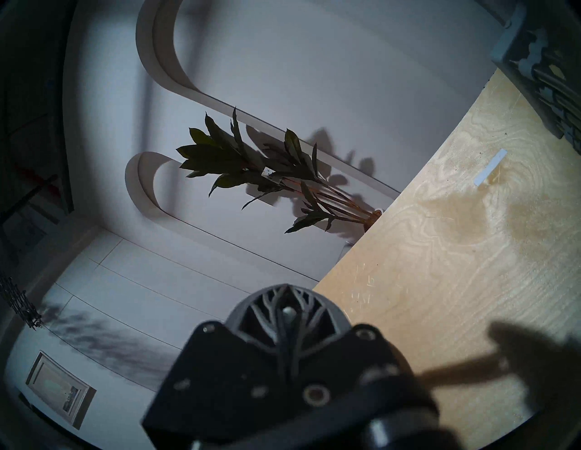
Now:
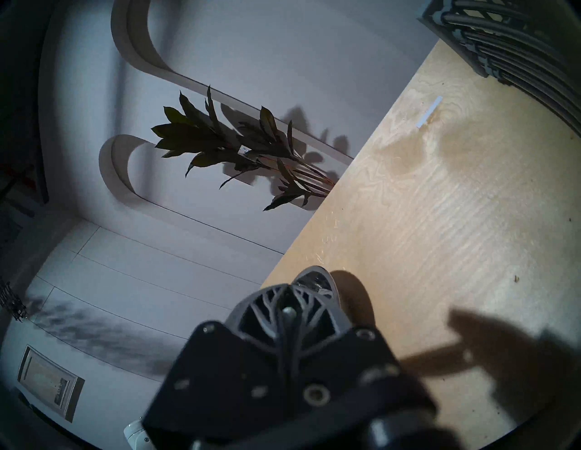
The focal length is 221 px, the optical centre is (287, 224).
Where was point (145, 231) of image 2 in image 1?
[167, 245]
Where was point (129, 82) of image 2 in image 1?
[156, 99]
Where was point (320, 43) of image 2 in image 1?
[347, 64]
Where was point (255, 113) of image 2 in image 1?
[278, 134]
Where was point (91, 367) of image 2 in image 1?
[103, 378]
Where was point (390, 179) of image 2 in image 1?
[440, 245]
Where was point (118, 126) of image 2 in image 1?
[144, 143]
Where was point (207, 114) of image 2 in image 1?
[232, 136]
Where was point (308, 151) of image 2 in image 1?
[332, 173]
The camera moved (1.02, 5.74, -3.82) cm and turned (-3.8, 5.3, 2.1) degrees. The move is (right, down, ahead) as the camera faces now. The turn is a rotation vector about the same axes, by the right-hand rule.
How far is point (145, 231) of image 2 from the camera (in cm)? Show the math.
Same point in image 1: (167, 245)
Lens distortion: too large to triangulate
Depth by eye ≈ 217.1 cm
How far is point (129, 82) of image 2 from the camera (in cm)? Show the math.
Same point in image 1: (156, 99)
Lens distortion: too large to triangulate
Depth by eye ≈ 125.3 cm
